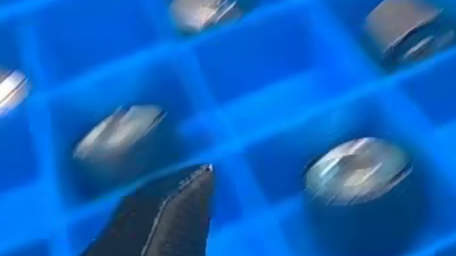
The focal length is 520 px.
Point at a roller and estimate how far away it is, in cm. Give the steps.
Position in the image: (356, 179)
Edges: (310, 220), (422, 183)
Apparent size = √((422 − 310)² + (220 − 183)²) = 118 px
Real size ≈ 3.4 cm
Distance = focal length × real size / apparent size = 520 × 3.4 / 118 = 15.0 cm
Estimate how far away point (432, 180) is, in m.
0.15
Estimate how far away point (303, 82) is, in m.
0.21
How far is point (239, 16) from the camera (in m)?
0.21
